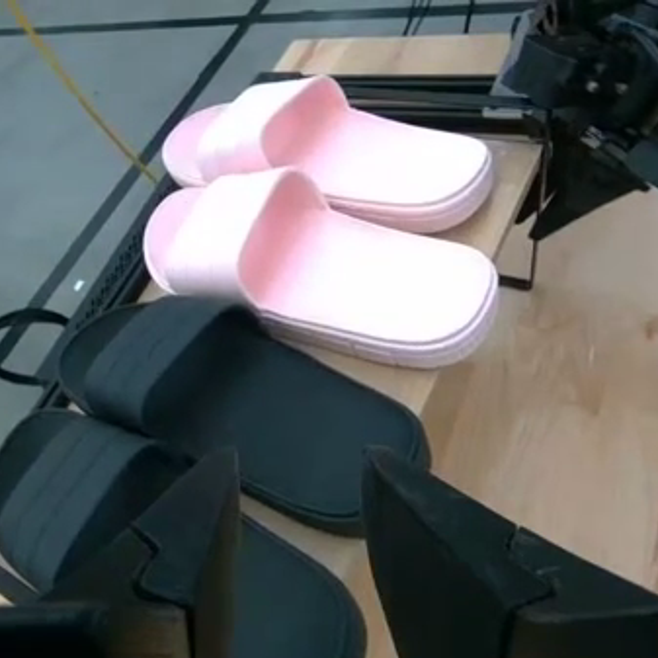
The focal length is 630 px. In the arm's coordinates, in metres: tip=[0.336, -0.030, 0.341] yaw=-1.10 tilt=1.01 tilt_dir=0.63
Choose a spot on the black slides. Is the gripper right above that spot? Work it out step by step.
Black slides: pixel (196, 420)
Spot straight below the gripper: below the picture
Gap right in the picture ≈ -0.084 m
Gap up in the picture ≈ 0.133 m
Picture right, in the arm's axes = (cos(yaw), sin(yaw)) = (cos(-1.10), sin(-1.10)) = (0.454, -0.891)
Picture up, in the arm's axes = (-sin(yaw), cos(yaw)) = (0.891, 0.454)
Move = gap right · picture right + gap up · picture up = -0.084 · (0.454, -0.891) + 0.133 · (0.891, 0.454) = (0.080, 0.135) m
Goal = tip + move = (0.336, -0.030) + (0.080, 0.135) = (0.416, 0.105) m
Length of the move = √(0.080² + 0.135²) = 0.157 m
Lined up (within 0.02 m)? 0.157 ≥ 0.02, so no
